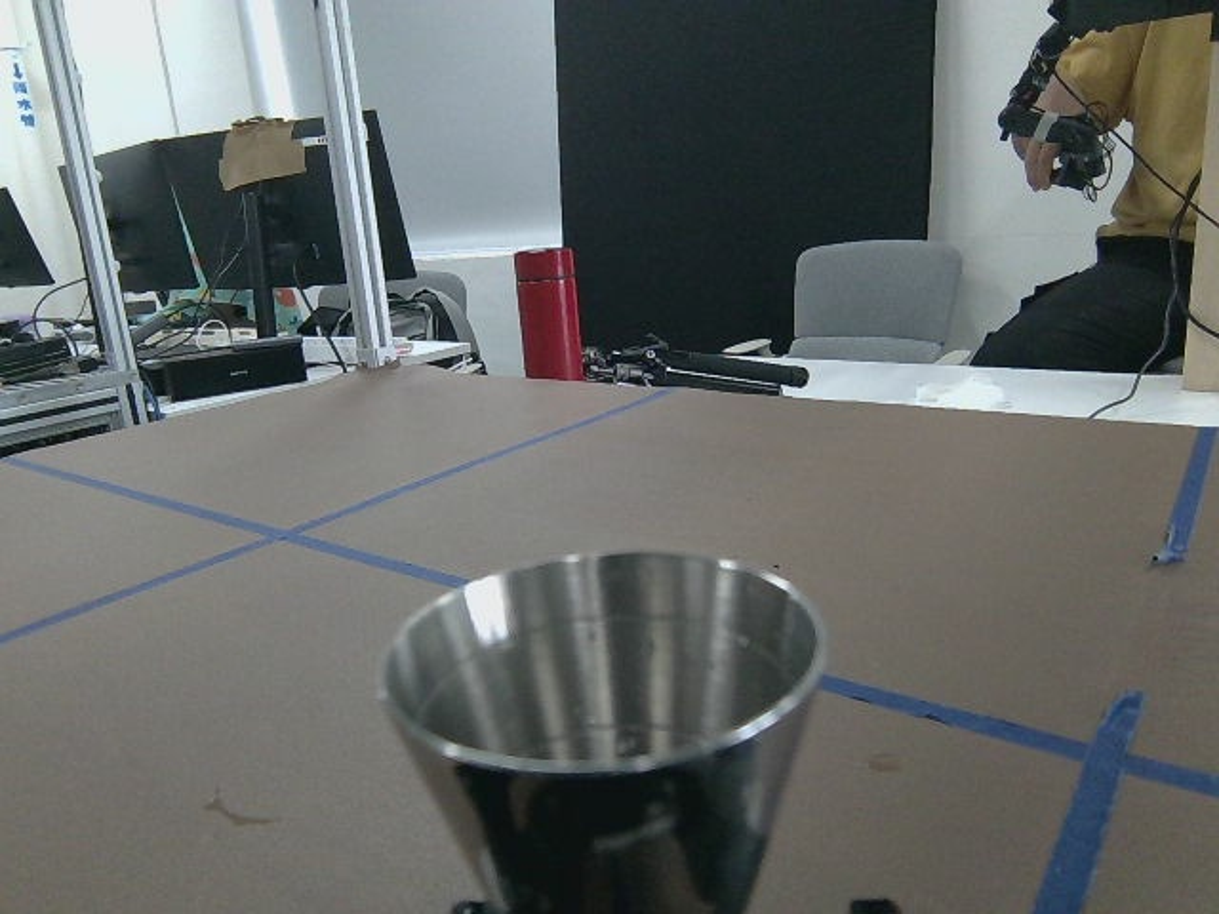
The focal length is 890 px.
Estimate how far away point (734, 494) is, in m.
0.505
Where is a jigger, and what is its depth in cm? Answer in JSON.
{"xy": [595, 709], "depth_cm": 11.8}
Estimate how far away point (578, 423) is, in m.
0.695
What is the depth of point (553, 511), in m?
0.499
